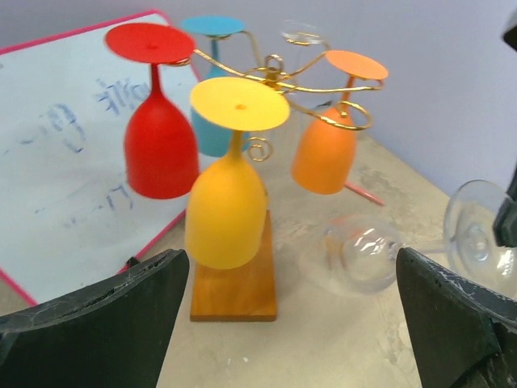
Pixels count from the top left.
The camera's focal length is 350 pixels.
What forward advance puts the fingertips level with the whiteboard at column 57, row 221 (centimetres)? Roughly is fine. approx. 18 cm
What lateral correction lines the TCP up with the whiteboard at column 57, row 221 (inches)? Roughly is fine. left: 12 in
